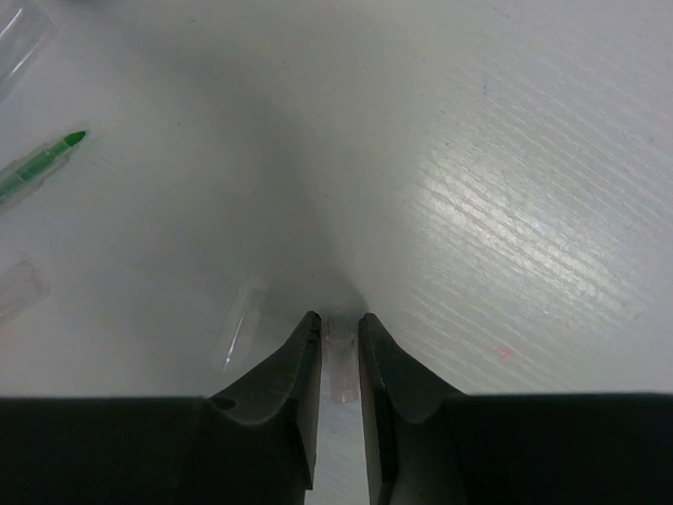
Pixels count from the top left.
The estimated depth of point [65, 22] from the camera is 13.5 centimeters.
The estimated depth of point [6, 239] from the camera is 15.3 centimeters.
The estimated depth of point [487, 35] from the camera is 12.7 centimeters.
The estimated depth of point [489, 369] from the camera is 15.1 centimeters.
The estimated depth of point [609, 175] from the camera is 13.3 centimeters.
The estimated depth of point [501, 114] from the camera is 13.2 centimeters.
